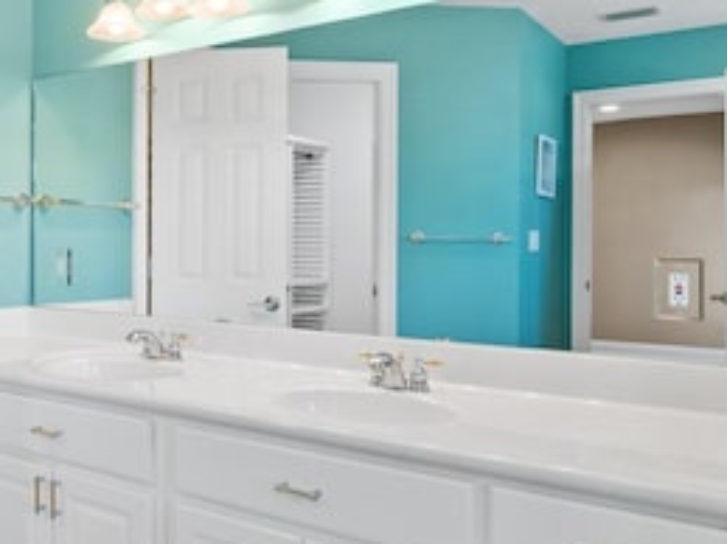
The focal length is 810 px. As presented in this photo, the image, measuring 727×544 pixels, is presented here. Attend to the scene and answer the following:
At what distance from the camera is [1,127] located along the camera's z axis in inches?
106

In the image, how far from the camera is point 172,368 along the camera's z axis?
7.50ft

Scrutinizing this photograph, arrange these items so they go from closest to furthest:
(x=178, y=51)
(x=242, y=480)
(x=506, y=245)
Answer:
(x=242, y=480) < (x=506, y=245) < (x=178, y=51)

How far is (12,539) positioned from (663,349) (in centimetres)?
167

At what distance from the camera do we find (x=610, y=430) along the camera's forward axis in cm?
169

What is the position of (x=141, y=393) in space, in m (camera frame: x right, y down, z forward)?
(-0.52, 0.28, 1.83)

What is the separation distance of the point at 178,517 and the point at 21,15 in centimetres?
199

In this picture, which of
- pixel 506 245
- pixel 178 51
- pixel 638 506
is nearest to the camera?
pixel 638 506

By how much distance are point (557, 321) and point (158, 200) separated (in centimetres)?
131

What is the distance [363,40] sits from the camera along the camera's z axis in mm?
2183

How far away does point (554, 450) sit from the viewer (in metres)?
1.50

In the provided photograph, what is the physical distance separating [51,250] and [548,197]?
68.8 inches

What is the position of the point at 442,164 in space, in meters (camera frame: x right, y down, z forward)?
(0.18, -0.28, 2.11)

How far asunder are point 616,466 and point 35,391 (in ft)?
4.52

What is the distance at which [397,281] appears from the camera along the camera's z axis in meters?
2.16

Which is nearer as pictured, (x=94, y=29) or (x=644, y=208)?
(x=644, y=208)

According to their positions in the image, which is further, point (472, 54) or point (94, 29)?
point (94, 29)

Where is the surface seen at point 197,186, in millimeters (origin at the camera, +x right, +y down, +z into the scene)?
(-536, -274, 2505)

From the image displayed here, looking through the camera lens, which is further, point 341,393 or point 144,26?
point 144,26

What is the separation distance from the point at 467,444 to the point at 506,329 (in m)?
0.57

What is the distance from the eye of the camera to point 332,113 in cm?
224

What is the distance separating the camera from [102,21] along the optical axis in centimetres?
252

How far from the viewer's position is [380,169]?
2.18 metres
